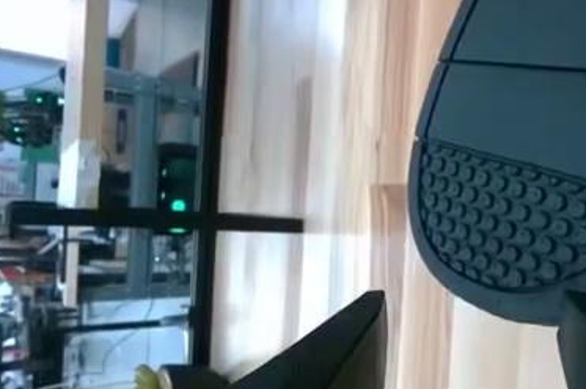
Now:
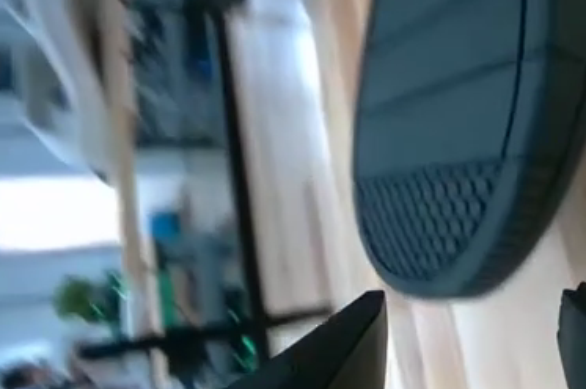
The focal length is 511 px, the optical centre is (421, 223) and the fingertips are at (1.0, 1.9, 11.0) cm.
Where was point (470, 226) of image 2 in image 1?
out of view
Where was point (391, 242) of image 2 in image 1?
[456, 231]
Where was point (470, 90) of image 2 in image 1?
out of view
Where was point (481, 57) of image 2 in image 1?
out of view
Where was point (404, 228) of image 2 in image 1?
[481, 222]
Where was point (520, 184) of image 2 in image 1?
out of view
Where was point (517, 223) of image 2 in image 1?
out of view
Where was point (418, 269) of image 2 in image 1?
[486, 275]
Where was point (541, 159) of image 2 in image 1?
out of view
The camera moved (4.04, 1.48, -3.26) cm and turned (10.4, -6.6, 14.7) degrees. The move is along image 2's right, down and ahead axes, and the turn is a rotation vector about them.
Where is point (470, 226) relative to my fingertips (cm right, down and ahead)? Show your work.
Same point in image 1: out of view, so can't triangulate
Estimated depth ≈ 14.8 cm
Right of the camera = (x - centre x) · depth / focal length = (470 - 421) · 14.8 / 511 = 1.4 cm
Down from the camera = (y - centre y) · depth / focal length = (226 - 223) · 14.8 / 511 = 0.1 cm
From the fingertips = (right, down, depth) - fingertips = (1.4, 0.1, 14.8) - (1.0, 1.9, 11.0) = (0.4, -1.8, 3.8) cm
If I closed now, would that point be between the fingertips? no
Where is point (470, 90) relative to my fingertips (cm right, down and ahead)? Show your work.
Same point in image 1: out of view, so can't triangulate
Estimated depth ≈ 14.7 cm
Right of the camera = (x - centre x) · depth / focal length = (470 - 421) · 14.7 / 511 = 1.4 cm
Down from the camera = (y - centre y) · depth / focal length = (90 - 223) · 14.7 / 511 = -3.8 cm
From the fingertips = (right, down, depth) - fingertips = (1.4, -3.8, 14.7) - (1.0, 1.9, 11.0) = (0.4, -5.7, 3.7) cm
If I closed now, would that point be between the fingertips? no
